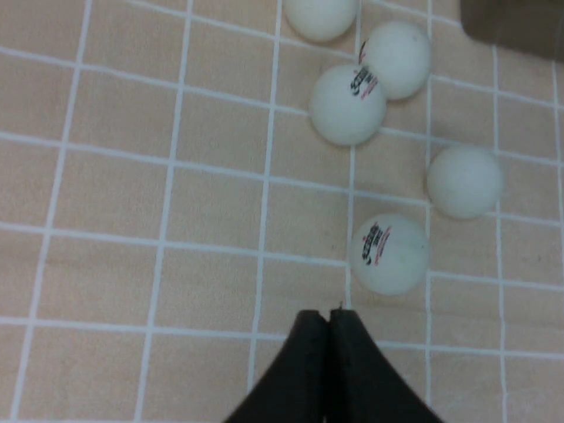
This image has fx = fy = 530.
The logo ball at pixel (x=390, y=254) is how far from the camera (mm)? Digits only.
240
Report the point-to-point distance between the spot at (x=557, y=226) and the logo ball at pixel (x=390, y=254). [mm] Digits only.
143
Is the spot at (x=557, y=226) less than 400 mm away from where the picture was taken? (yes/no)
yes
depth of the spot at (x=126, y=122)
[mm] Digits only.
255
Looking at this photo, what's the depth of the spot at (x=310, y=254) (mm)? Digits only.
266
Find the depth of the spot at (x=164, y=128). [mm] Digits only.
260
